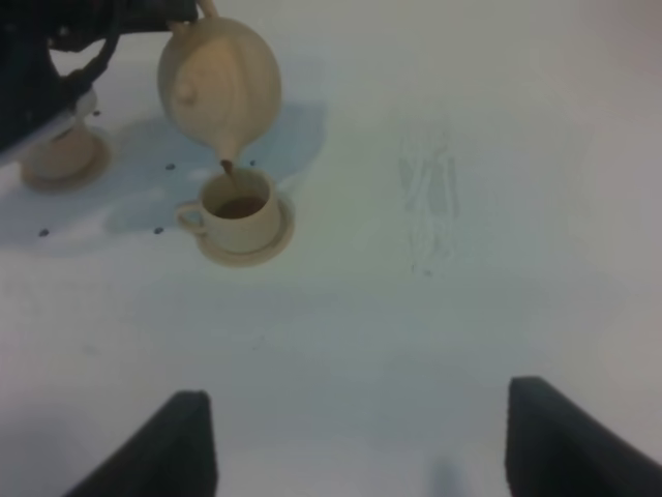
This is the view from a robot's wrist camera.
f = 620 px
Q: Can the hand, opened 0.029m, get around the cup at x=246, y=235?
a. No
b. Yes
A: a
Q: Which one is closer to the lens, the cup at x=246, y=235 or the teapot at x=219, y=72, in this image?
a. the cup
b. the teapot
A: b
